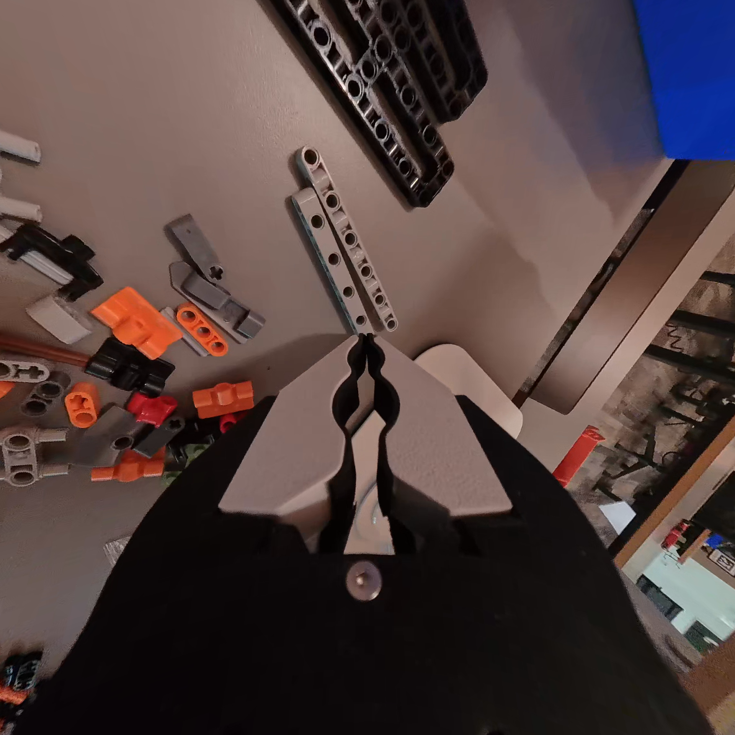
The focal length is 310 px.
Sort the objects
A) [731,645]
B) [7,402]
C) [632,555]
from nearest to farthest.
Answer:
1. [731,645]
2. [7,402]
3. [632,555]

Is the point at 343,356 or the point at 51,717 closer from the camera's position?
the point at 51,717

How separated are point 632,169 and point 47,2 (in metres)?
0.289

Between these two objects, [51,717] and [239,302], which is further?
[239,302]

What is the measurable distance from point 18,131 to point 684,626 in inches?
324.51

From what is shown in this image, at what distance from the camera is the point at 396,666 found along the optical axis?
41 mm

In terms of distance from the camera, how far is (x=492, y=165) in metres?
0.156

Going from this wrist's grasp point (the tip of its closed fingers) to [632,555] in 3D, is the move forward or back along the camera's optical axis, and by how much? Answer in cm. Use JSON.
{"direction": "forward", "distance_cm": 93.1}

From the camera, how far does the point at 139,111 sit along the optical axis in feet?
0.306

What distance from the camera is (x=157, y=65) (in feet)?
0.298

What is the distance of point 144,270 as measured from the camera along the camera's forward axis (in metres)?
0.111

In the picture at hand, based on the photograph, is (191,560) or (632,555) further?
(632,555)

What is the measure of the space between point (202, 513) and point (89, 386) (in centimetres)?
9.2

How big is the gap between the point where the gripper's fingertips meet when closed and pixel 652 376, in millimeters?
3368

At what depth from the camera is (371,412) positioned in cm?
19.5

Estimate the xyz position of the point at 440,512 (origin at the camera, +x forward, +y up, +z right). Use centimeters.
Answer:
(6.4, -3.0, 1.5)

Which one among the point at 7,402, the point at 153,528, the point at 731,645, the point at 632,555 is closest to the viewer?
the point at 153,528

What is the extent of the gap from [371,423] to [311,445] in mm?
117

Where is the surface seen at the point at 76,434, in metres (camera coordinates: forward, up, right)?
(0.123, -0.027, -0.116)

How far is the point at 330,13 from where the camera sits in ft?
0.337

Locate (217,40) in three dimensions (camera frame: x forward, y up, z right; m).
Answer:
(0.094, 0.100, -0.046)

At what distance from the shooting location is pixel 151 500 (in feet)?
0.496

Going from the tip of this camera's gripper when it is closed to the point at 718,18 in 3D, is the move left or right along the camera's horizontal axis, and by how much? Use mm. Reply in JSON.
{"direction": "right", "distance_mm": 155}

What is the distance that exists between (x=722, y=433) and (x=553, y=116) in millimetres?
1378

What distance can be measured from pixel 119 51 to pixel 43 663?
274mm

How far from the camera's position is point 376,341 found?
0.124 m

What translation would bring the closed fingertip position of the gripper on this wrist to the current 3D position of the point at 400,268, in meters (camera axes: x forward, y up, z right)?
(0.006, 0.036, 0.017)
